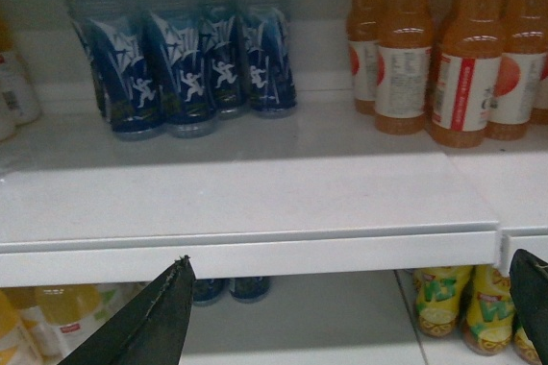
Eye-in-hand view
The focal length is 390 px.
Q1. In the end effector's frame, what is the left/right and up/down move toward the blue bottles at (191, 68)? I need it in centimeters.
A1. Shift 15.1 centimeters left and 3.5 centimeters down.

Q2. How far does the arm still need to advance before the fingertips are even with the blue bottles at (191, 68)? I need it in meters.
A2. 0.393 meters forward.

